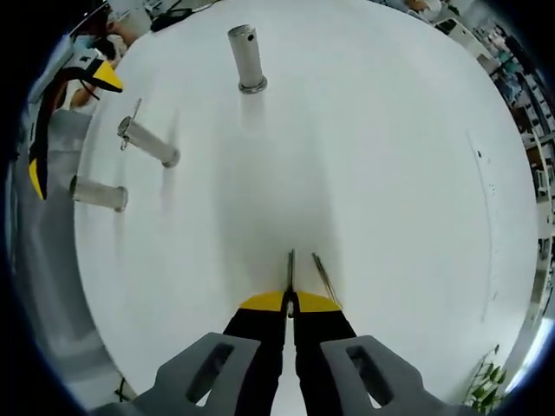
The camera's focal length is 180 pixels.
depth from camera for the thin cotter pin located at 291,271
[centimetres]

approx. 12.3cm

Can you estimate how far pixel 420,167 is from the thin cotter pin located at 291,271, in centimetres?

approx. 14.4cm

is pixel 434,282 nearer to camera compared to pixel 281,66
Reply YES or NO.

YES

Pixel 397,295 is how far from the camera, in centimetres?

approx. 12.1cm

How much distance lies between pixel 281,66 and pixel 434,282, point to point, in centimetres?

approx. 25.8cm

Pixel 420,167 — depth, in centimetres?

approx. 13.2cm

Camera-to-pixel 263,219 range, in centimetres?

approx. 12.7cm

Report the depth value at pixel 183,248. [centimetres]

approx. 12.5cm

